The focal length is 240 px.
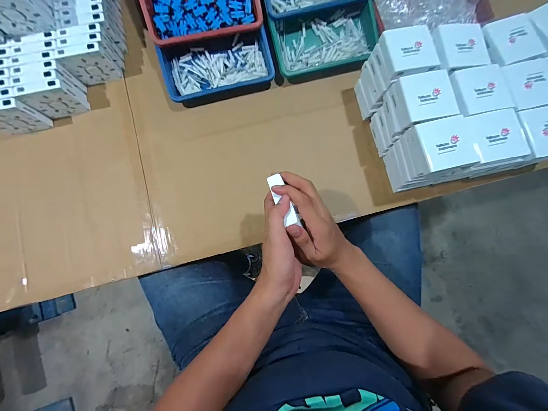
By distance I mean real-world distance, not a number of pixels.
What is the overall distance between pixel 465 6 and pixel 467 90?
0.952 ft

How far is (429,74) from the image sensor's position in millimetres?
411

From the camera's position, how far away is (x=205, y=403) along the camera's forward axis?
1.006 ft

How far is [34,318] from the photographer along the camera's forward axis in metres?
1.115

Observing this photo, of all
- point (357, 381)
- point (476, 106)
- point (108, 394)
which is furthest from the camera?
point (108, 394)

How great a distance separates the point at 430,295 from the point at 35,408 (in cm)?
197.2

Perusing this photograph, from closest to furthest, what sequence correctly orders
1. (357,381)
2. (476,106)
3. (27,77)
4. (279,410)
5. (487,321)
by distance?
(279,410) < (357,381) < (476,106) < (27,77) < (487,321)

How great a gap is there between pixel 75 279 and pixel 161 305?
188 mm

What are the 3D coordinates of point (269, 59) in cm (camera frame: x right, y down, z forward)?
(-0.9, -32.7, 53.7)

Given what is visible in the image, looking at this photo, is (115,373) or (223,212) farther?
(115,373)

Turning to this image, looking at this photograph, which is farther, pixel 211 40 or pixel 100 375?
pixel 100 375

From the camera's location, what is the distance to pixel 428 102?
406mm

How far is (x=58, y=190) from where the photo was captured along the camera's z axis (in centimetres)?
53.6

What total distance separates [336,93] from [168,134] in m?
0.404

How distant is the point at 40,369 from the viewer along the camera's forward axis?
112.1 centimetres

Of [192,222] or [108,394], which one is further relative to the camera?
[108,394]

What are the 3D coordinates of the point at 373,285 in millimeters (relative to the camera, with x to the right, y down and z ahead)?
(153, 124, 368)

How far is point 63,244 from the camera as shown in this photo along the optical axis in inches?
20.20

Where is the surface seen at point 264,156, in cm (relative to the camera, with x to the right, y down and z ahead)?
(-2.4, -12.7, 61.5)

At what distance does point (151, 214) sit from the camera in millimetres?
520

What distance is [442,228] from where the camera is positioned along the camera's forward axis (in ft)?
4.257

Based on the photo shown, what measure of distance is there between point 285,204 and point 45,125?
1.944 ft

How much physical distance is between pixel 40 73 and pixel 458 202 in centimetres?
163.7
